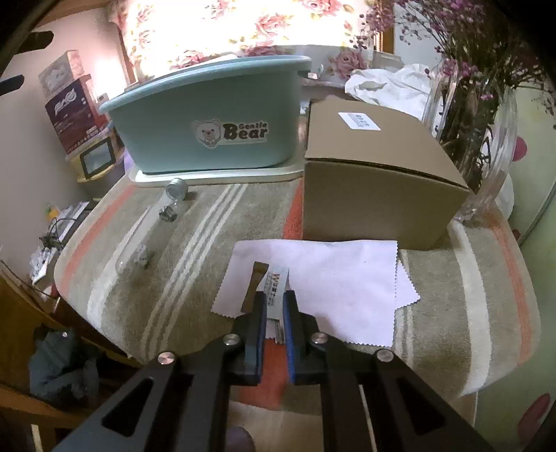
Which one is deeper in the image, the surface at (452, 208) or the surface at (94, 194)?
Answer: surface at (94, 194)
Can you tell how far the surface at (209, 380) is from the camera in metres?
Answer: 0.054
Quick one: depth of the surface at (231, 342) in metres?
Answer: 0.074
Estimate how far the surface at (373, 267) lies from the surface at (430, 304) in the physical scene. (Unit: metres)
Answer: 0.067
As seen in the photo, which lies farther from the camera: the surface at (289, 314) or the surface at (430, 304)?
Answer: surface at (430, 304)
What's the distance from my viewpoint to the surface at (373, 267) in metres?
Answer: 0.171
